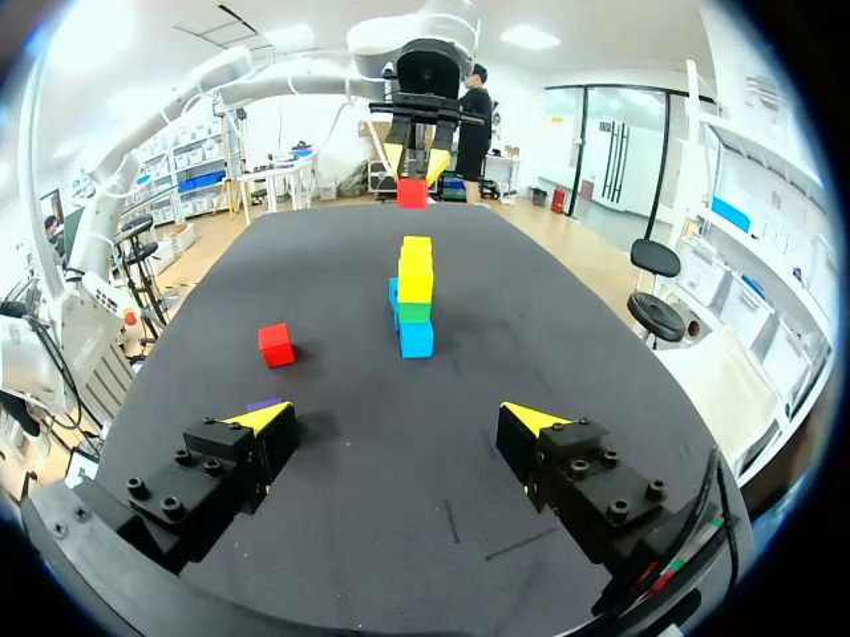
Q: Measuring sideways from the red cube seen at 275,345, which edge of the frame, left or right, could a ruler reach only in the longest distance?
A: right
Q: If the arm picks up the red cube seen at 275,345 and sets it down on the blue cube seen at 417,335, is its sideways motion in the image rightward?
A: yes
